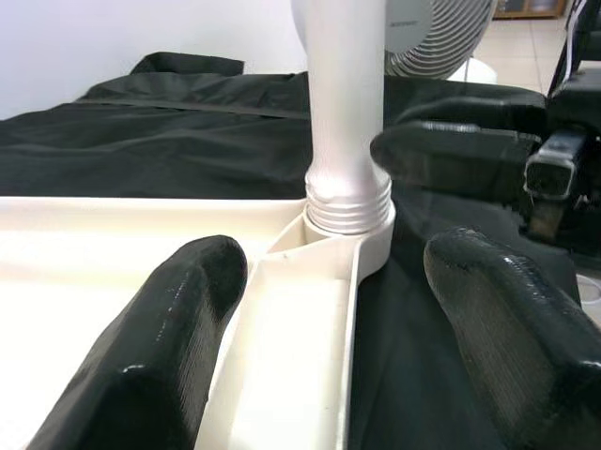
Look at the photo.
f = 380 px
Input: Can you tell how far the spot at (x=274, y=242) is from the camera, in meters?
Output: 0.21 meters from the camera.
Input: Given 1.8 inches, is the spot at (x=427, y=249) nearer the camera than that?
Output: Nope.
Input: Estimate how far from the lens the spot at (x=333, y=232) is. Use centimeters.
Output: Its depth is about 20 centimeters.
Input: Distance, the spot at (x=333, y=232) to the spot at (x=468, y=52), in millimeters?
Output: Straight line: 451 millimeters.
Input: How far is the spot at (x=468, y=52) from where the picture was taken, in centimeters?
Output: 52 centimeters or so.
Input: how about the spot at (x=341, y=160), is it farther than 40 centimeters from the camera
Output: Nope.
